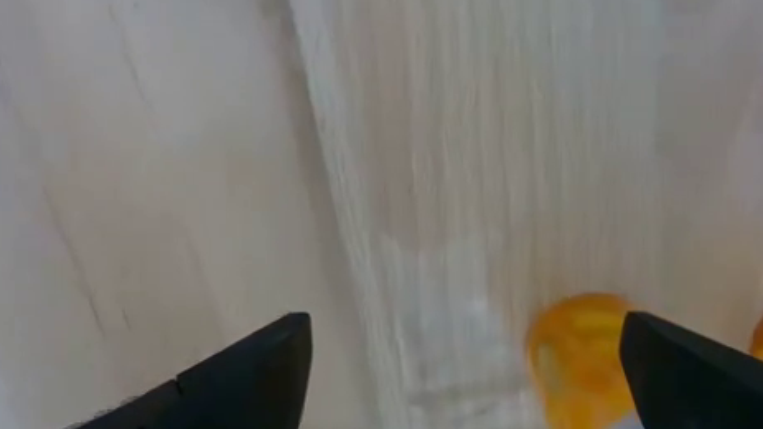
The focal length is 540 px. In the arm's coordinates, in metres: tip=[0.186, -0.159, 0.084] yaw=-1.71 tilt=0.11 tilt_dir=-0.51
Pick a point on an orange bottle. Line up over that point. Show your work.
Orange bottle: at (585, 380)
Spot straight below the gripper: (443, 269)
Error right in the picture ≈ 0.036 m
Error up in the picture ≈ -0.023 m
Picture right, in the arm's axes = (cos(yaw), sin(yaw)) = (cos(-1.71), sin(-1.71)) = (-0.139, -0.990)
Picture up, in the arm's axes = (-sin(yaw), cos(yaw)) = (0.990, -0.139)
Move = error right × picture right + error up × picture up = 0.036 × (-0.139, -0.990) + (-0.023) × (0.990, -0.139) = (-0.028, -0.032) m
Goal = tip + move = (0.186, -0.159) + (-0.028, -0.032) = (0.158, -0.191) m
Distance to move = √((-0.028)² + (-0.032)²) = 0.043 m
Lined up to begin with (within 0.02 m)? 0.043 ≥ 0.02, so no
